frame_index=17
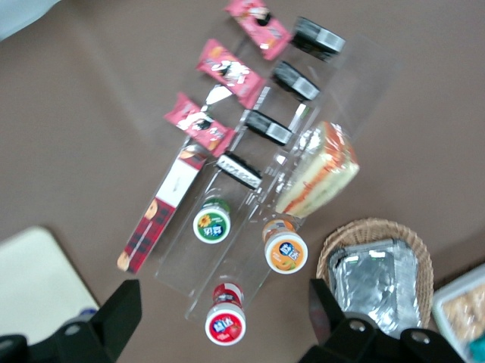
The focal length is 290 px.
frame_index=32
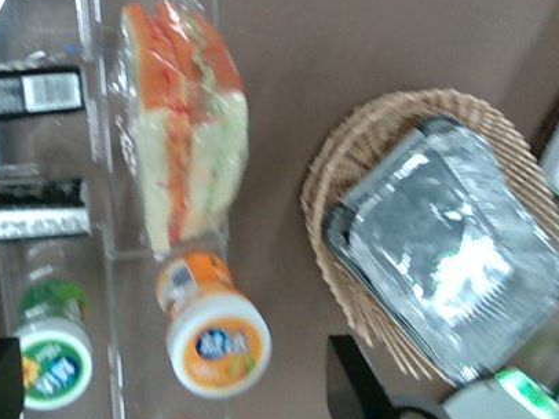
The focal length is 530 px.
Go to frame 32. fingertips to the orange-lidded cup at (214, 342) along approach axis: 0.12 m.
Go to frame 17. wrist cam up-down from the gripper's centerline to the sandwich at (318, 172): Up: 0.04 m.
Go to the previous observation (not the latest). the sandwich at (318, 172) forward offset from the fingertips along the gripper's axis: 0.21 m.
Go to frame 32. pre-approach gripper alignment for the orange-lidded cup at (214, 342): Right: 0.01 m, down: 0.06 m.
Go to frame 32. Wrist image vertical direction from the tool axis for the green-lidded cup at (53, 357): Down.
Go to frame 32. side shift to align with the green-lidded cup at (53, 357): Left: 0.09 m.
